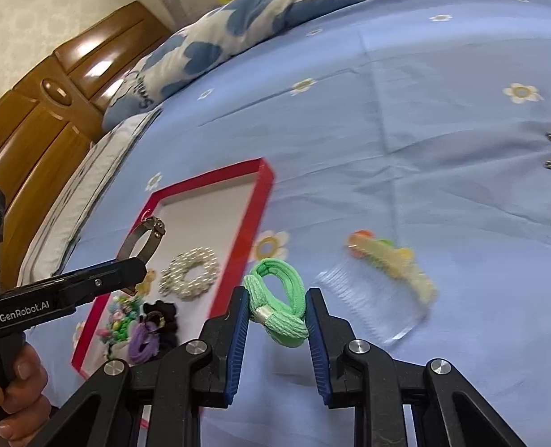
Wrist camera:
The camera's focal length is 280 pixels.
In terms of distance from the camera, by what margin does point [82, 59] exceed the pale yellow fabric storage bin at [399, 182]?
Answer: There isn't a pale yellow fabric storage bin in this view.
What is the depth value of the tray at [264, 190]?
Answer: 28.6 cm
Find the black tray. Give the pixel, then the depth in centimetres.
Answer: This photo doesn't show any black tray.
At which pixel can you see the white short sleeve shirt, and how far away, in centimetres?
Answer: I don't see the white short sleeve shirt anywhere in the frame.
